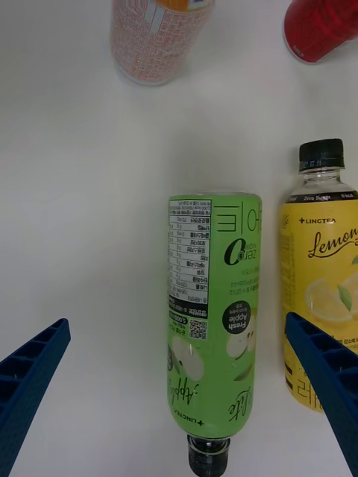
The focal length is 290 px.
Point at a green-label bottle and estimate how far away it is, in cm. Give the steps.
Location: (215, 328)
Endpoints: (168, 334), (255, 334)
Size in pixels = 255 - 168 = 87 px
Actual size ≈ 5.8 cm
Distance from the camera = focal length × actual size / size in pixels = 290 × 5.8 / 87 = 19.3 cm
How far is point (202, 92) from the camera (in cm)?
22.4
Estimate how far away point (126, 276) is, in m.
0.23
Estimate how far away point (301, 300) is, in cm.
21.7
